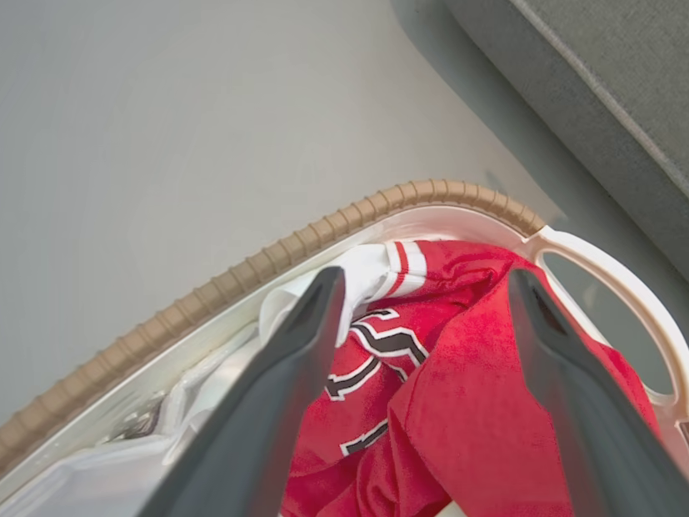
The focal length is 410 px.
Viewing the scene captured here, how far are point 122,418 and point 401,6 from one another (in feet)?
1.39

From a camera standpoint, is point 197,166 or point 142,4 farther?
point 142,4

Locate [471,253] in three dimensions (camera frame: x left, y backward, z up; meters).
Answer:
(-0.059, -0.180, 0.002)

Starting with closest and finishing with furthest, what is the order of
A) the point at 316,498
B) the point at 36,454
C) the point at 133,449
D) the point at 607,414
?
the point at 607,414, the point at 36,454, the point at 133,449, the point at 316,498

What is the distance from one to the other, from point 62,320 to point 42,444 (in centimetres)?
16.2

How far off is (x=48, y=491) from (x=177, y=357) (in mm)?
57

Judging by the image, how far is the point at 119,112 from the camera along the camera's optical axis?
1.041ft

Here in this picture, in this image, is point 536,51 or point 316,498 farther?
point 536,51

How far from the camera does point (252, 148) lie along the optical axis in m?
0.33

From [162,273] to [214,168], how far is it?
0.277ft

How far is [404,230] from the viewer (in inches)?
7.11

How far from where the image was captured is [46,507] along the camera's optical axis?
144 mm

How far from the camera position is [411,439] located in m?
0.16

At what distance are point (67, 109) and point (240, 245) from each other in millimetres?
153

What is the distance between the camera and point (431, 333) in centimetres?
17.8

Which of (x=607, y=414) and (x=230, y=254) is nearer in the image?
(x=607, y=414)

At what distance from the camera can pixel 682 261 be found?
30.7 cm

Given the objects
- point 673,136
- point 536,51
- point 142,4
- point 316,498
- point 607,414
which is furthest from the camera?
point 142,4

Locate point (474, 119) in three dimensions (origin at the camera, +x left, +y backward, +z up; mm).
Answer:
(-126, -381, 136)

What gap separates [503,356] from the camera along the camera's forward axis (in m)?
0.15

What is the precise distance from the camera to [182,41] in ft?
1.13

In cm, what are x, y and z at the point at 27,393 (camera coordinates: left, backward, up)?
(18.2, -25.8, -7.8)

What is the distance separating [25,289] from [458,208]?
0.869 ft
